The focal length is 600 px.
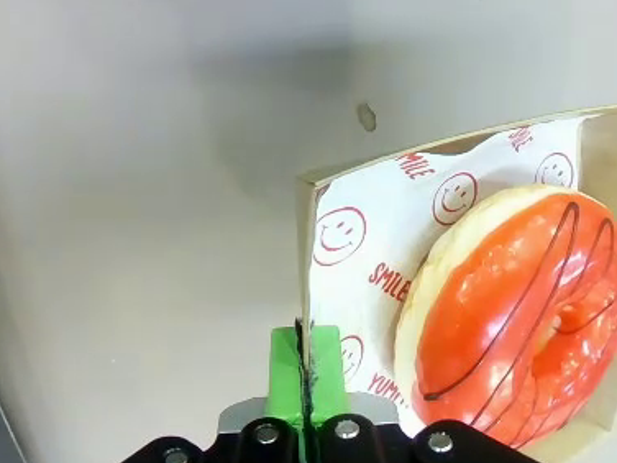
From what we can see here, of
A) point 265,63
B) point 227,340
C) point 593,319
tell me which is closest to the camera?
point 593,319

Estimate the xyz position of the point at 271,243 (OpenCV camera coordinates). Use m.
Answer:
(-0.022, 0.007, 0.346)

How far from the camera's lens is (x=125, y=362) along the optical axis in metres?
0.363

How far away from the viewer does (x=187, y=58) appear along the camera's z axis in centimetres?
30.5

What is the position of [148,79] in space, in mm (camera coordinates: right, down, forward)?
(-87, -81, 307)

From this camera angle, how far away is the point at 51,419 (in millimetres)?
375

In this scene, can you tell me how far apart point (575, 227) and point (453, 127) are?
0.185m

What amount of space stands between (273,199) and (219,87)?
0.231ft

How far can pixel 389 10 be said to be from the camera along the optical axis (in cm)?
30.8

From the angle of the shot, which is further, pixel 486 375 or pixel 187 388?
pixel 187 388

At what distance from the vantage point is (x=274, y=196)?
0.337 m

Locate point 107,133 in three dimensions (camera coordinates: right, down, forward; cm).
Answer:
(-11.2, -5.3, 31.4)

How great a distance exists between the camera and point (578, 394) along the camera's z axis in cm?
17.9

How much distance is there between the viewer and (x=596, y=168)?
17.8cm

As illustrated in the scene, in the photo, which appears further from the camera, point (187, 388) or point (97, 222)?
point (187, 388)

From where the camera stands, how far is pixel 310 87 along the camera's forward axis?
0.318 meters

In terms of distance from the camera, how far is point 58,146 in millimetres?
314

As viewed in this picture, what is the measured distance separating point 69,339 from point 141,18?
0.202m

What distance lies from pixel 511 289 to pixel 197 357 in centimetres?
25.4

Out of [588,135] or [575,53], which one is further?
[575,53]

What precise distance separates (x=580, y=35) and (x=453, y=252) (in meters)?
0.243

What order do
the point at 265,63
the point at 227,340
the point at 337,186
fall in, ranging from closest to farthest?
the point at 337,186
the point at 265,63
the point at 227,340
